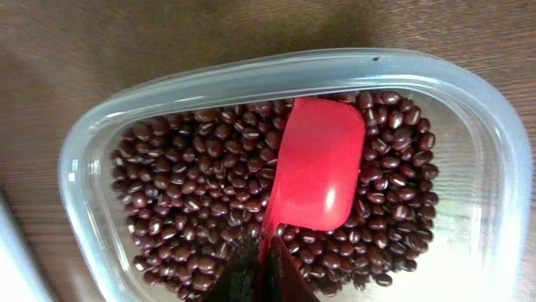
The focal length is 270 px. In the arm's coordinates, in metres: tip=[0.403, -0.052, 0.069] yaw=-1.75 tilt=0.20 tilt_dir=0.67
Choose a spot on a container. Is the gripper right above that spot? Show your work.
Container: at (92, 159)
Spot straight below the gripper: (285, 170)
Offset right in the image ≈ -0.069 m
Offset up in the image ≈ 0.026 m
Image right, in the arm's axes = (cos(yaw), sin(yaw)) = (cos(-1.75), sin(-1.75)) = (-0.178, -0.984)
Image up, in the arm's axes = (-sin(yaw), cos(yaw)) = (0.984, -0.178)
Move = offset right * image right + offset up * image up = -0.069 * (-0.178, -0.984) + 0.026 * (0.984, -0.178) = (0.038, 0.063) m
Target = tip + move = (0.403, -0.052) + (0.038, 0.063) = (0.441, 0.011) m
Distance to move = sqrt(0.038^2 + 0.063^2) = 0.074 m
Lined up (within 0.02 m)? 0.074 >= 0.02, so no
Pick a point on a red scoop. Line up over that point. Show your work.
Red scoop: at (314, 164)
Spot straight below the gripper: (285, 170)
Offset right in the image ≈ 0.015 m
Offset up in the image ≈ 0.027 m
Image right, in the arm's axes = (cos(yaw), sin(yaw)) = (cos(-1.75), sin(-1.75)) = (-0.178, -0.984)
Image up, in the arm's axes = (-sin(yaw), cos(yaw)) = (0.984, -0.178)
Move = offset right * image right + offset up * image up = 0.015 * (-0.178, -0.984) + 0.027 * (0.984, -0.178) = (0.024, -0.020) m
Target = tip + move = (0.403, -0.052) + (0.024, -0.020) = (0.427, -0.072) m
Distance to move = sqrt(0.024^2 + (-0.020)^2) = 0.031 m
Lined up before the move (within 0.02 m)? 0.031 >= 0.02, so no
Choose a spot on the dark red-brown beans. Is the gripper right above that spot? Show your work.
Dark red-brown beans: at (201, 193)
Spot straight below the gripper: (285, 170)
Offset right in the image ≈ -0.033 m
Offset up in the image ≈ 0.006 m, after correcting for the viewing angle (in raw pixels, the point is below the landing spot)
Image right, in the arm's axes = (cos(yaw), sin(yaw)) = (cos(-1.75), sin(-1.75)) = (-0.178, -0.984)
Image up, in the arm's axes = (-sin(yaw), cos(yaw)) = (0.984, -0.178)
Move = offset right * image right + offset up * image up = -0.033 * (-0.178, -0.984) + 0.006 * (0.984, -0.178) = (0.012, 0.031) m
Target = tip + move = (0.403, -0.052) + (0.012, 0.031) = (0.415, -0.021) m
Distance to move = sqrt(0.012^2 + 0.031^2) = 0.033 m
Lined up (within 0.02 m)? 0.033 >= 0.02, so no
